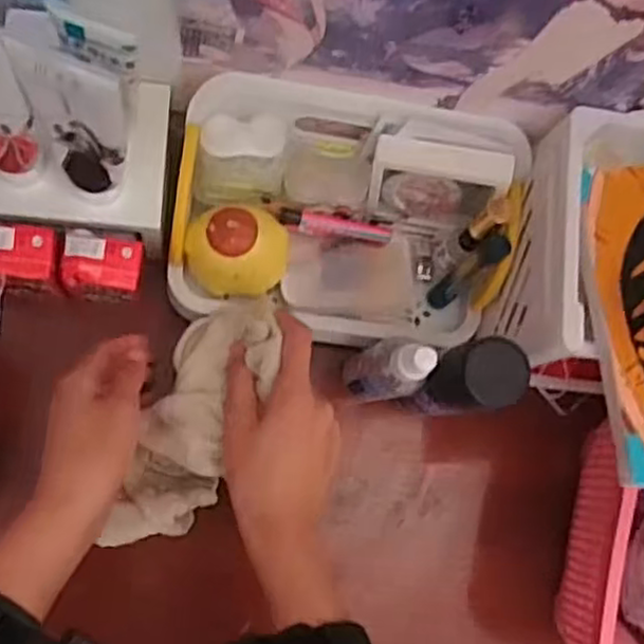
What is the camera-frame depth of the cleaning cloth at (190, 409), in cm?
48.5
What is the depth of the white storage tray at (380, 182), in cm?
50.6
